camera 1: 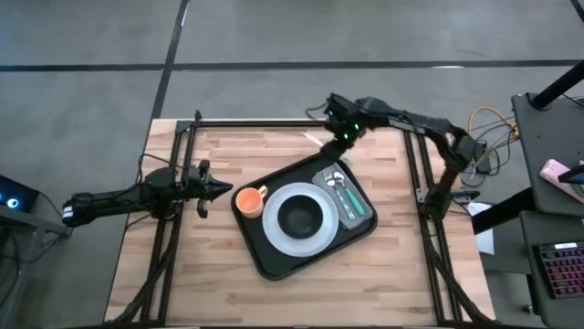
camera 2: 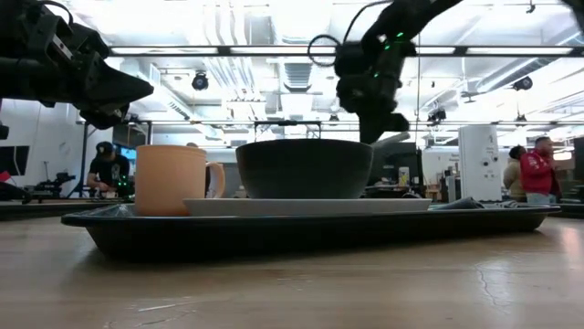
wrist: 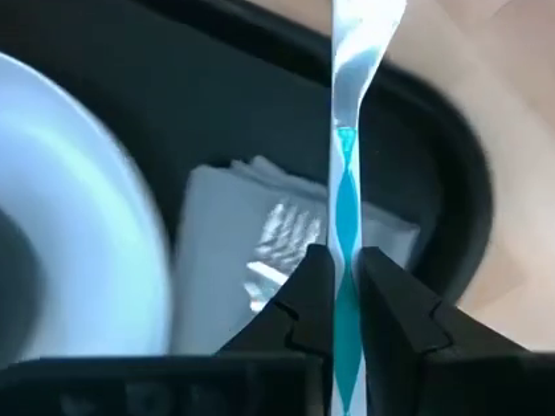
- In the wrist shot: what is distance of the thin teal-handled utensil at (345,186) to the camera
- 0.095 meters.
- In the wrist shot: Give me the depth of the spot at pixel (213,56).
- 0.221 meters.
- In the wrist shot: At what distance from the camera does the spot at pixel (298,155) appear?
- 0.219 meters.
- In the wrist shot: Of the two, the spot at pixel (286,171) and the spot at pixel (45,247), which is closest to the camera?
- The spot at pixel (286,171).
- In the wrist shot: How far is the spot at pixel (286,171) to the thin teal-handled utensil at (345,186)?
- 0.130 meters.
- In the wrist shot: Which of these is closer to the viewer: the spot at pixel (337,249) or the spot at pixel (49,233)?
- The spot at pixel (337,249).
